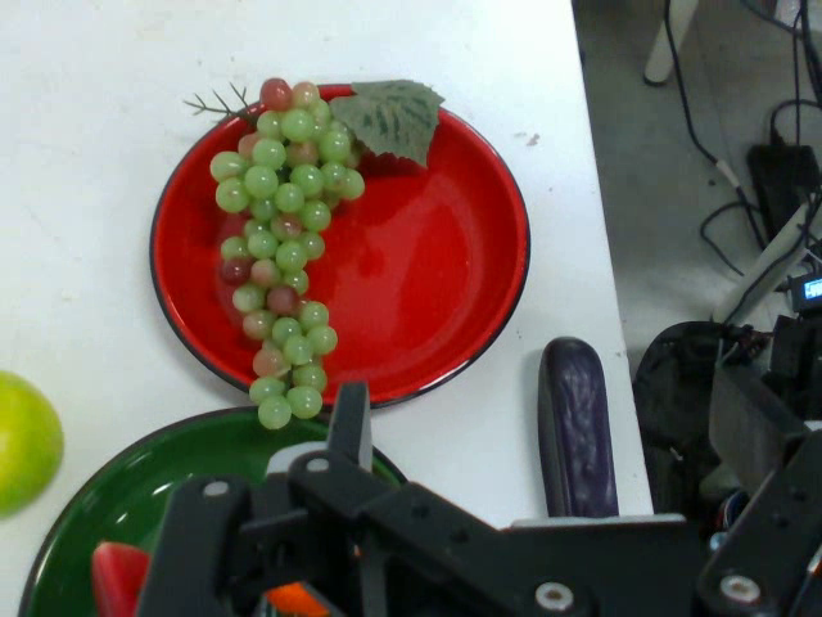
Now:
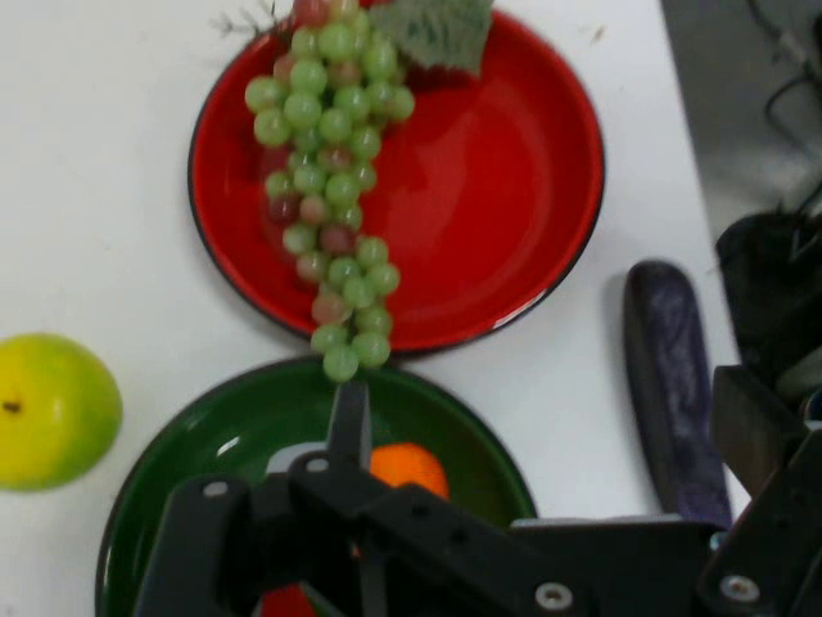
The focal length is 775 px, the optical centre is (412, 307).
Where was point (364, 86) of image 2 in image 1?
[319, 166]
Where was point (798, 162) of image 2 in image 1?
[729, 278]
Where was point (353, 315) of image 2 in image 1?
[291, 370]
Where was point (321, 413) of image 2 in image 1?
[252, 461]
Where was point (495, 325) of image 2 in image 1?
[420, 388]
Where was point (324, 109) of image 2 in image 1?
[281, 183]
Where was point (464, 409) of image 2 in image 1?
[386, 462]
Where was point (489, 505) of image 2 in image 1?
hidden
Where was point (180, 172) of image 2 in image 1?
[144, 234]
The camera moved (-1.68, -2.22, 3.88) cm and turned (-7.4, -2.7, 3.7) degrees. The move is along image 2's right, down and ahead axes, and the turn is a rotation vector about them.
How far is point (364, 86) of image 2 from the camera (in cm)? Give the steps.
In image 1: (319, 166)
Lens distortion: small
With the camera's turn undone = (319, 166) rotated by (7.4, 2.7, -3.7) degrees = (341, 66)
Shift in x = 341 - 364 = -23 px
Pixels from centre = 341 - 412 = -71 px
Depth = (focal length * move right - pixels from centre * move ahead) / shift = (775 * (-1.68) - (-71) * 3.88) / (-23) = (-1302 - (-275.48)) / (-23) = -1026.52 / (-23) = 44.6 cm
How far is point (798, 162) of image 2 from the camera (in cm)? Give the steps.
In image 1: (729, 278)
Lens distortion: small
With the camera's turn undone = (729, 278) rotated by (7.4, 2.7, -3.7) degrees = (772, 153)
Shift in x = 772 - 798 = -26 px
Pixels from centre = 772 - 412 = 360 px
Depth = (focal length * move right - pixels from centre * move ahead) / shift = (775 * (-1.68) - 360 * 3.88) / (-26) = (-1302 - 1396.8) / (-26) = -2698.8 / (-26) = 103.8 cm
